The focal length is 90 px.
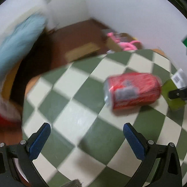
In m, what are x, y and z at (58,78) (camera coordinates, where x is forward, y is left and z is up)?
(0.248, 0.104, 0.046)

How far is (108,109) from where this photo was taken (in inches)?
7.44

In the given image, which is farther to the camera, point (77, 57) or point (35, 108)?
point (77, 57)

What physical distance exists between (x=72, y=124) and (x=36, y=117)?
0.108m

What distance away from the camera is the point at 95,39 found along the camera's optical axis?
111.6 centimetres

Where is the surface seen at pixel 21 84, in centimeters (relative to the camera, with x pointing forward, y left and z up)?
(87.8, 95.7, 12.8)

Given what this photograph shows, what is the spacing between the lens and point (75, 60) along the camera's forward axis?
24.82 inches

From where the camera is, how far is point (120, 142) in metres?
0.153

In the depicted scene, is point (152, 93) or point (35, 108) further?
point (35, 108)

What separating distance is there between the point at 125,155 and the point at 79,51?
734 mm

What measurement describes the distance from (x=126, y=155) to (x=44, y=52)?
1.541 meters

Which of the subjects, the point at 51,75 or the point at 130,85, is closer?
the point at 130,85

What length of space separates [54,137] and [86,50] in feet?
2.206

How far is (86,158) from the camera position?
0.470 ft

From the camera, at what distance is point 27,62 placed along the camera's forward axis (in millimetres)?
1107

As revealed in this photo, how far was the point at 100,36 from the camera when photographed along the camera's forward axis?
1151 millimetres

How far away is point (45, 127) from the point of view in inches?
3.49

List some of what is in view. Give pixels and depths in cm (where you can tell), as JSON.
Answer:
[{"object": "light blue fabric", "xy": [6, 57]}, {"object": "red soda can", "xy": [132, 90], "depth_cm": 13.7}, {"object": "green-and-cream checkered table", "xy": [80, 92], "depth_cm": 21.7}]
